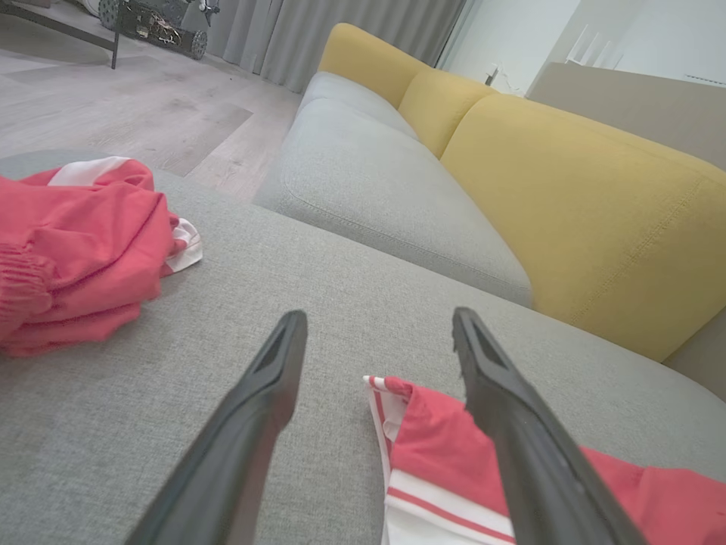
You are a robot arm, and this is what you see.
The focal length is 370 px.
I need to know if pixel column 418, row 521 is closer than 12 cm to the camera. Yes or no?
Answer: No.
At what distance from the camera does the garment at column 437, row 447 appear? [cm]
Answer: 19.2 cm.
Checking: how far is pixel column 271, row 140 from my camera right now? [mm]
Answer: 1918 mm.
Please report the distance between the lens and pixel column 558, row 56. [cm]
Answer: 164.1 cm.
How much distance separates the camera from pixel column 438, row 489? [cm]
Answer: 18.5 cm.
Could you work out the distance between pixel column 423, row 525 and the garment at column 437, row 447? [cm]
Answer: 3.8 cm.
